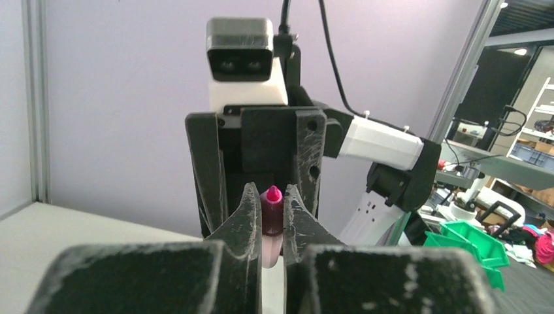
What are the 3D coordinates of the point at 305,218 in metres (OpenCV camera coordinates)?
(0.009, 0.021, 0.098)

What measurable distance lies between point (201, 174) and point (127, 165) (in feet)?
2.302

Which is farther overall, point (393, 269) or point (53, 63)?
point (53, 63)

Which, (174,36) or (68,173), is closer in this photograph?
(174,36)

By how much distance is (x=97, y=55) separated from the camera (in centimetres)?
69.6

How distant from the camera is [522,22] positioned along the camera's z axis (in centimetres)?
389.2

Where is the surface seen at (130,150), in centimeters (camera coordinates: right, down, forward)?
(-40.8, -2.2, 77.0)

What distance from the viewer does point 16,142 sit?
0.696m

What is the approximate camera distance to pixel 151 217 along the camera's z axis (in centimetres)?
83.1

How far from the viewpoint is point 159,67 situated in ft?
2.313

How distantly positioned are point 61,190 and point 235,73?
866 mm

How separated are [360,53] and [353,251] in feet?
2.404

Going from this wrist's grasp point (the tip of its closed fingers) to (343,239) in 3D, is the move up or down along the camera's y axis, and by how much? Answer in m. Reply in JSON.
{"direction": "down", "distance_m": 0.138}

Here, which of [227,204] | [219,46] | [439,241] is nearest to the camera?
[219,46]

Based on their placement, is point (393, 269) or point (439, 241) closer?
point (393, 269)

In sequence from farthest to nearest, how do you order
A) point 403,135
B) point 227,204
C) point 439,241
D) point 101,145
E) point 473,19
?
point 439,241
point 101,145
point 473,19
point 403,135
point 227,204

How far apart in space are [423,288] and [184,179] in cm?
81.7

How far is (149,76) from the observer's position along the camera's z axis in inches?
28.02

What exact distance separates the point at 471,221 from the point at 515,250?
2.166 m

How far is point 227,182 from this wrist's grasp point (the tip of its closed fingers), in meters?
0.080

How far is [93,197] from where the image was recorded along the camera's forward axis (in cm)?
81.4

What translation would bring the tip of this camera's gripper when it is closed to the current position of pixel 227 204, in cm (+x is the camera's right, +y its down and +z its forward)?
(-3.4, 1.5, 4.7)

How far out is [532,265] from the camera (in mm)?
2621

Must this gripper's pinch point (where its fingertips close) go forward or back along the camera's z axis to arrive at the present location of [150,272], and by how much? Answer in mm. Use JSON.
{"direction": "back", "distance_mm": 117}

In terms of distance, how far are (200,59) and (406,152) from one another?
53.0cm

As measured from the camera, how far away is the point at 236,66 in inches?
7.63

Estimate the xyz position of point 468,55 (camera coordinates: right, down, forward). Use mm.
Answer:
(461, -250, 676)
